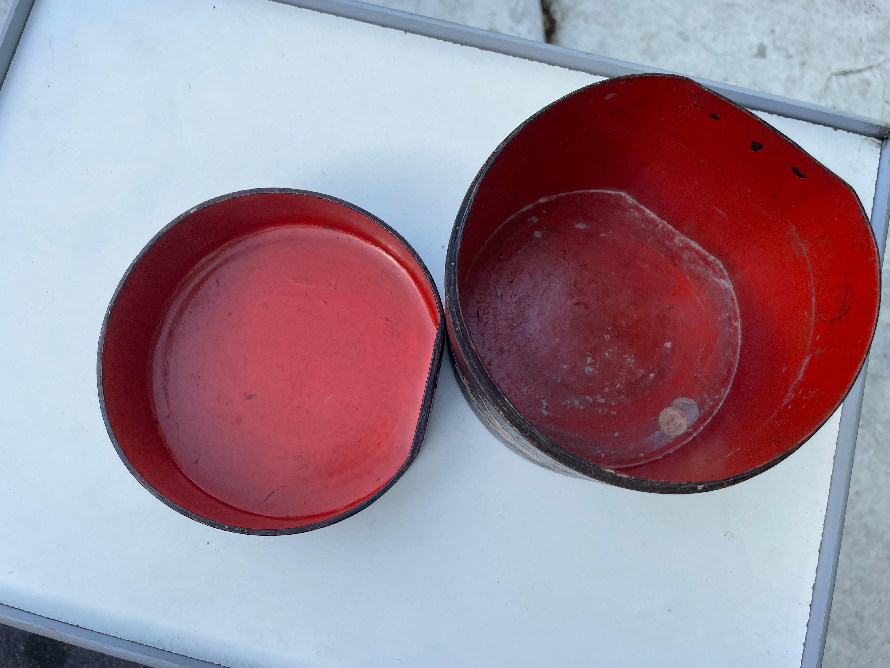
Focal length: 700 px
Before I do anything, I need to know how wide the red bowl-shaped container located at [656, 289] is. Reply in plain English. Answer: The width across the red bowl-shaped container located at [656, 289] works out to 17.0 cm.
